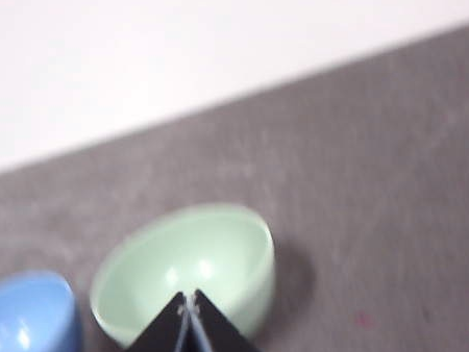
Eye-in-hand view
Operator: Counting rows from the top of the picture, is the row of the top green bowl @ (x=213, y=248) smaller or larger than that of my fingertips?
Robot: The row number is smaller for the top green bowl @ (x=213, y=248).
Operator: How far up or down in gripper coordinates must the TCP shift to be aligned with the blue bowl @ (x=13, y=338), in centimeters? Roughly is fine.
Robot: For the arm to point straight at the blue bowl @ (x=13, y=338), its up/down shift in the gripper frame is 18 cm down.
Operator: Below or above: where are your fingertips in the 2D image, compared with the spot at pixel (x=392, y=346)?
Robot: The fingertips appear above the spot at pixel (x=392, y=346) in the 2D image.
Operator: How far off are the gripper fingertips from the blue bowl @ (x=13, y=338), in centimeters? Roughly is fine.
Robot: 34 cm, roughly.
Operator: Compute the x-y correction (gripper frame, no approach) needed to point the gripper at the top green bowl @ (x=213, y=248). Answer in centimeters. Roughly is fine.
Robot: You'd move 2 cm to the right and 10 cm down.
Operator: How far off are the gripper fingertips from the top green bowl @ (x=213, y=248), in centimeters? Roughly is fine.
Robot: 26 cm, roughly.
